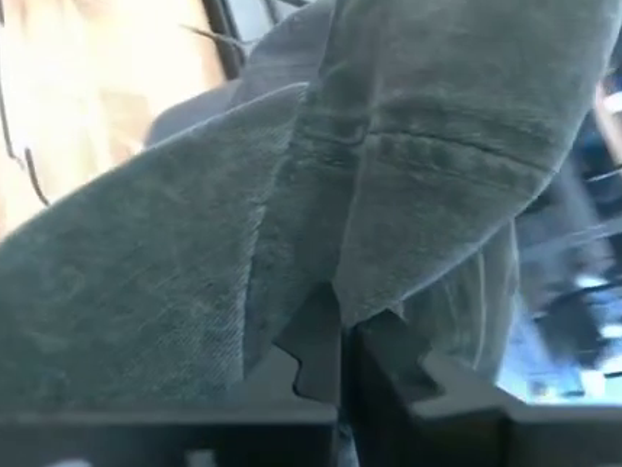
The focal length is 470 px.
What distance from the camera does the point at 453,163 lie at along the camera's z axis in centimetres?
10.0

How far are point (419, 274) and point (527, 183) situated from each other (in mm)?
29

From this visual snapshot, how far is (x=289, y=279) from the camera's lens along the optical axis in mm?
112

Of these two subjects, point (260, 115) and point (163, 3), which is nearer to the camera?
point (260, 115)

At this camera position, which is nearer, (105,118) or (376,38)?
(376,38)

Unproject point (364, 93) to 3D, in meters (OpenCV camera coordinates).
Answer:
(0.012, -0.033, 0.109)

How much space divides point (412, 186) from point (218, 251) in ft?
0.152

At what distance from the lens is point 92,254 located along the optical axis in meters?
0.103

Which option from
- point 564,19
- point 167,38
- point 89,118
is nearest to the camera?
point 564,19

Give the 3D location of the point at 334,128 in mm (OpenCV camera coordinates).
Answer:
(5, -25, 110)

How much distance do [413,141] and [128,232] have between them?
0.218 ft

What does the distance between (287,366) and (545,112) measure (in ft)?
0.240

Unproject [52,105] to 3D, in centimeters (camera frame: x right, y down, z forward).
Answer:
(-19.3, -9.6, 34.0)

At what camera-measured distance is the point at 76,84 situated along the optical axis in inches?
14.16

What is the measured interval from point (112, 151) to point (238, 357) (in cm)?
30.4

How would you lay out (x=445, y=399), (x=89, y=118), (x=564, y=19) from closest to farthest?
(x=445, y=399) < (x=564, y=19) < (x=89, y=118)

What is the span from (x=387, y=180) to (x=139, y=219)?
57 mm

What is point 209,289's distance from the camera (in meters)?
0.108

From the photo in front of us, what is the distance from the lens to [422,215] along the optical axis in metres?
0.102

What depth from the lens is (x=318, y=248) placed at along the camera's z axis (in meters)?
0.112

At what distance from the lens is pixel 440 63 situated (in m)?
0.101

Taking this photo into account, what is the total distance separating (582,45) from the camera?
9.4cm
